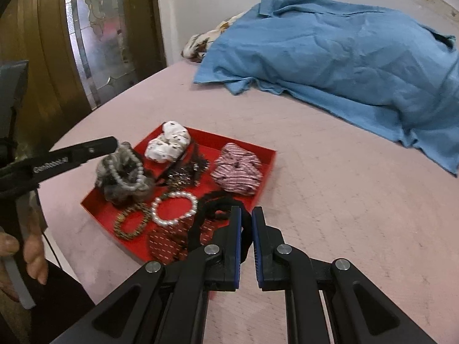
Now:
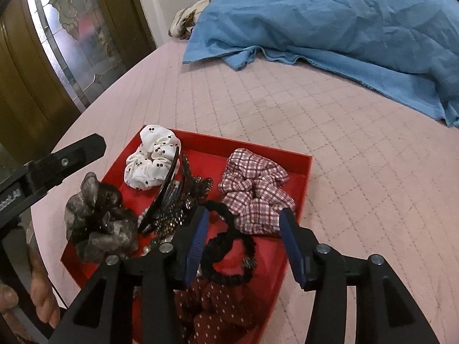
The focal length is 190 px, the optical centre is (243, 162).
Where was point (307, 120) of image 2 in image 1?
[280, 134]
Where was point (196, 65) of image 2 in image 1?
[203, 86]
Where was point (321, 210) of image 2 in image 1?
[281, 187]
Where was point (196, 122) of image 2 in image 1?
[201, 127]
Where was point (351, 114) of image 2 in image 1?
[315, 132]
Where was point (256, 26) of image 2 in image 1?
[255, 61]
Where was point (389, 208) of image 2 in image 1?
[334, 193]
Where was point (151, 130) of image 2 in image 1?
[171, 124]
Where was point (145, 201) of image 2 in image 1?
[159, 171]
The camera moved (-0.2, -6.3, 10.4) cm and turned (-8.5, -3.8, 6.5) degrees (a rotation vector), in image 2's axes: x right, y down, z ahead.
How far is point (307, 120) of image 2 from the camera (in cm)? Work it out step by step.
Match in image 1: (280, 134)
Lens distortion: small
Corrected for the turn = (280, 134) rotated by (8.5, 3.8, -6.5) degrees = (290, 99)
Disparity in y = 99 - 120 = -21 px
Pixels from centre = 99 - 162 = -63 px
Depth = (focal length * move down - pixels from centre * move ahead) / disparity = (190 * (-6.3) - (-63) * 10.4) / (-21) = (-1197 - (-655.2)) / (-21) = -541.8 / (-21) = 25.8 cm
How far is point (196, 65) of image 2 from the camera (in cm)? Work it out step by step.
Match in image 1: (203, 86)
Lens distortion: too large to triangulate
Depth by eye ~ 43.7 cm
